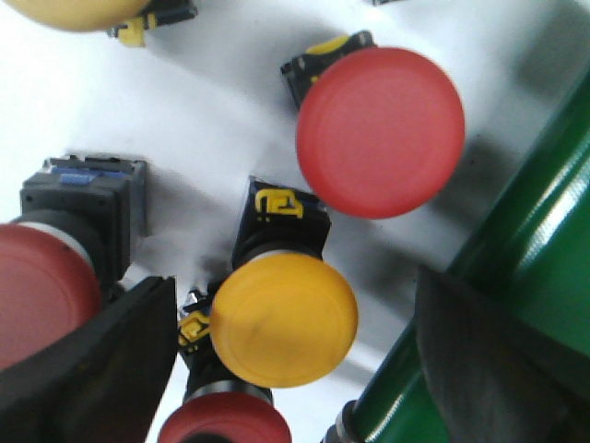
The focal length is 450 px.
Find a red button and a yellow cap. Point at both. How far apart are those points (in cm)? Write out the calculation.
Red button: at (382, 128), depth ≈ 9.9 cm
Yellow cap: at (286, 316), depth ≈ 11.3 cm
Offset across the image ≈ 4.9 cm
Depth offset = 11.3 - 9.9 = 1.4 cm
Straight-line distance = √(offset across the image² + depth offset²) = √(4.9² + 1.4²) = 5.1 cm
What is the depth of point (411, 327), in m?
0.140
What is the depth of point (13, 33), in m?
0.155
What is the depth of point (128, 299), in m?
0.100
